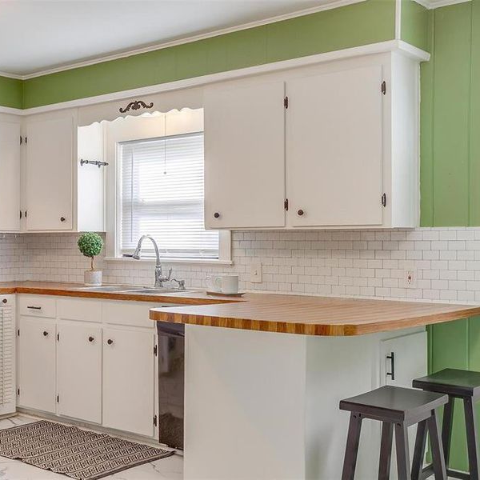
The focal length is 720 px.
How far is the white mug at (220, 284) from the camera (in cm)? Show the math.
Edges: (205, 284), (239, 284)
Real size ≈ 19.7 cm
Size in pixels = 239 - 205 = 34 px
Depth = focal length × real size / size in pixels = 720 × 19.7 / 34 = 417.2 cm
